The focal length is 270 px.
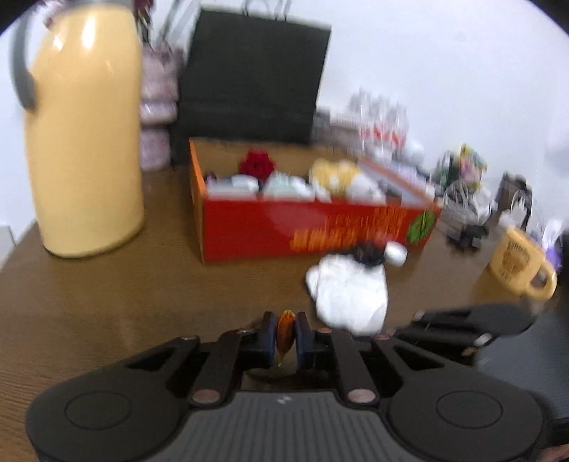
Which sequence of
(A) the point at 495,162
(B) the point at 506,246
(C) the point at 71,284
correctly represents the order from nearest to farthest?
1. (C) the point at 71,284
2. (B) the point at 506,246
3. (A) the point at 495,162

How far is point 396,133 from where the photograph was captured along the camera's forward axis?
59.5 cm

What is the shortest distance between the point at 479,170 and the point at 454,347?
0.979 meters

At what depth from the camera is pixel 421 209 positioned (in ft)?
1.010

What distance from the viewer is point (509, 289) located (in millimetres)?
314

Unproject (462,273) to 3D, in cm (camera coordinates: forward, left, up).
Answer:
(32.1, -25.5, -2.5)

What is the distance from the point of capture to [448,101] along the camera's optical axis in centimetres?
60.5

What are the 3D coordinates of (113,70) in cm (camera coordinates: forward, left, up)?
(15.0, 15.0, 16.2)

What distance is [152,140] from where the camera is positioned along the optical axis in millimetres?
400

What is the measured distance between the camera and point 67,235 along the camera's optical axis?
19.3 cm

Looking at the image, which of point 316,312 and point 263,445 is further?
point 316,312

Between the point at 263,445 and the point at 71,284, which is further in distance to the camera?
the point at 71,284

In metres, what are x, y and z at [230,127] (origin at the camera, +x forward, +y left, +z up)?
(0.430, 0.100, 0.234)

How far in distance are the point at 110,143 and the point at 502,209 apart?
1.397m

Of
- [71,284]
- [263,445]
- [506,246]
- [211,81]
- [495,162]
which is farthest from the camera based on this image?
[495,162]

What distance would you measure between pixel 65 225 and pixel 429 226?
0.446 meters

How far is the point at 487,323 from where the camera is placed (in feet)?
0.396

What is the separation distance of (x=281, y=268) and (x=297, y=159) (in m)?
0.262

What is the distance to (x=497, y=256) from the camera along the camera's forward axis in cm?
34.2

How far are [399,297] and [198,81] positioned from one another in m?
0.447

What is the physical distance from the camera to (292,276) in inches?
9.88

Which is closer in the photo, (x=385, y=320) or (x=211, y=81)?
(x=385, y=320)

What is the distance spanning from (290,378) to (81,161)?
245 millimetres
